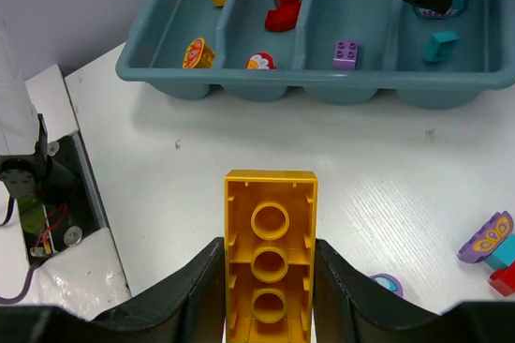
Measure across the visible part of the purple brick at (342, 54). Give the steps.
Actual size ≈ 3.3 cm
Edge pixels: (334, 53), (357, 56)
Apparent size = √((357 - 334)² + (56 - 53)²) = 23 px
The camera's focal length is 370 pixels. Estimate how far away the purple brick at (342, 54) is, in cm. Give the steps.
Distance from the camera = focal length · actual size / apparent size = 370 · 3.3 / 23 = 53.1 cm
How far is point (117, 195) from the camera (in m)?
0.545
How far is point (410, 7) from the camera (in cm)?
54.0
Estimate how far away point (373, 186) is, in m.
0.459
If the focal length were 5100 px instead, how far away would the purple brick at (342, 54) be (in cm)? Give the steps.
Distance from the camera = focal length · actual size / apparent size = 5100 · 3.3 / 23 = 731.7 cm
